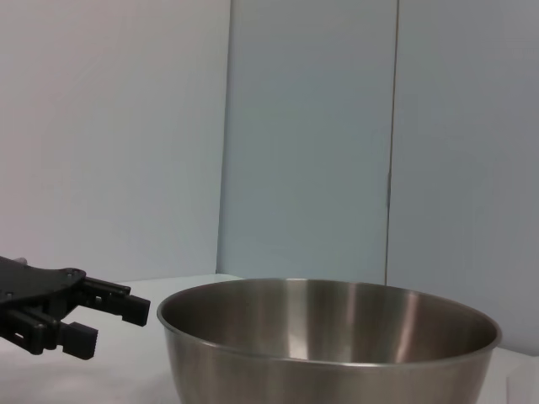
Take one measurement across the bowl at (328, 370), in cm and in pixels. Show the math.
Actual size ≈ 19.2 cm
Edges: (167, 341), (499, 341)
Apparent size = 499 − 167 = 332 px
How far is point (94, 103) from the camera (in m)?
0.840
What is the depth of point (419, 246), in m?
0.680
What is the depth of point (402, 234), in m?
0.700
